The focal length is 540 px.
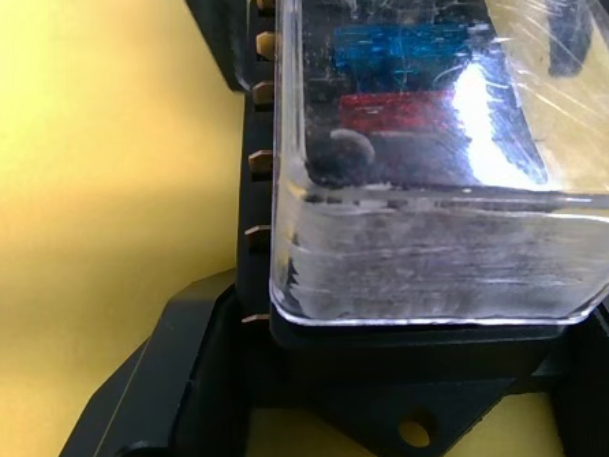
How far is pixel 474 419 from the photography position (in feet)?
0.234

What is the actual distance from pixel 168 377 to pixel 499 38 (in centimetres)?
5.8

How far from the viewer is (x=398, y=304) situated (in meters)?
0.062

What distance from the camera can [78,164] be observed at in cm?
11.8

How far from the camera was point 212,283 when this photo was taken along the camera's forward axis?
0.079 m

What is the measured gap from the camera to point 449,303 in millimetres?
62

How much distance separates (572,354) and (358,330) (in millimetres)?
32

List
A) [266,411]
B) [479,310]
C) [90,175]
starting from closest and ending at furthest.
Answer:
1. [479,310]
2. [266,411]
3. [90,175]

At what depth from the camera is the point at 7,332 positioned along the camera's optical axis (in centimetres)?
9.7

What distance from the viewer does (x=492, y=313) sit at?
6.3 cm

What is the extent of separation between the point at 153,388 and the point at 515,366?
1.83 inches

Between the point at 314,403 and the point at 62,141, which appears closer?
the point at 314,403

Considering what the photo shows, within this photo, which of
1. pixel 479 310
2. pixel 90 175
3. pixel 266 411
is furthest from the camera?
pixel 90 175

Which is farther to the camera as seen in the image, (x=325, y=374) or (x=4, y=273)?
(x=4, y=273)

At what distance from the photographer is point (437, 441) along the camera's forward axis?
70 millimetres

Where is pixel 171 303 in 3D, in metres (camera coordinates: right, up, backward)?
(-0.018, -0.010, -0.074)

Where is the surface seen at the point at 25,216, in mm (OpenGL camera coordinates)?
(-56, 2, -112)

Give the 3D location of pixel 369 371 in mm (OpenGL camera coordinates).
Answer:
(9, -19, -71)

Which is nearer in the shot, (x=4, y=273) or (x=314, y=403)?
(x=314, y=403)

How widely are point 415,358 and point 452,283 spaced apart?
14mm

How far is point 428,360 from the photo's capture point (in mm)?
69

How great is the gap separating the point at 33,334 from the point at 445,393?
71 mm

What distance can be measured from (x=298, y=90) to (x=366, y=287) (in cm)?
2.3
